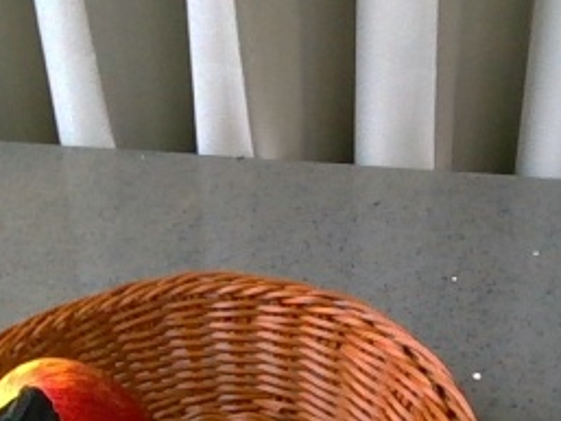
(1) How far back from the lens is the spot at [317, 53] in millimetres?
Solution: approx. 680 mm
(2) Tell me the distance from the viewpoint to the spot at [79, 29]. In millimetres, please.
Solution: approx. 678 mm
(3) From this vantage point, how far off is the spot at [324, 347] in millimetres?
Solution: approx. 412 mm
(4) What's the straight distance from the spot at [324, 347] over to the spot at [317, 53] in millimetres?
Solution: approx. 326 mm
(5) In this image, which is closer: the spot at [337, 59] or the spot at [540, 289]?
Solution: the spot at [540, 289]
